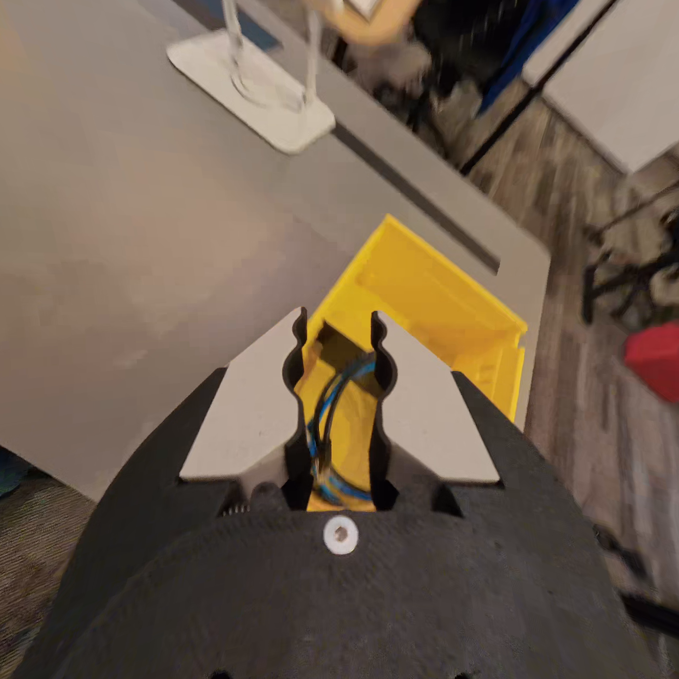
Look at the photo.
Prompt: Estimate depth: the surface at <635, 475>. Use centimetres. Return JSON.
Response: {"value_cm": 157.8}

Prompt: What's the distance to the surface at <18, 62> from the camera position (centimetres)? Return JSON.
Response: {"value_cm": 32.6}

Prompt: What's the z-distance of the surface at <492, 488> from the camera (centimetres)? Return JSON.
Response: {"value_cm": 6.1}

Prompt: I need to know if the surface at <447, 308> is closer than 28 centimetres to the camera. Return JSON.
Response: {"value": false}

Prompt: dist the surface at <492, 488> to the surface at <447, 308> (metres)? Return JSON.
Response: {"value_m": 0.330}

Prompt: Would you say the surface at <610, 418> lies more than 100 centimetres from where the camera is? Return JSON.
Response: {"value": true}

